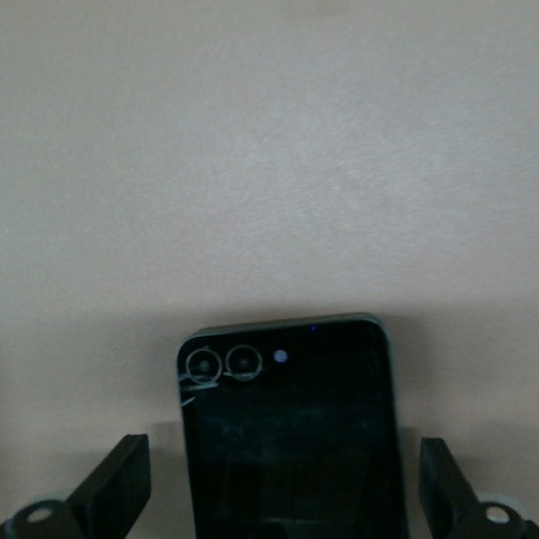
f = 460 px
EE-frame vertical error the phone: 0.9 inches up
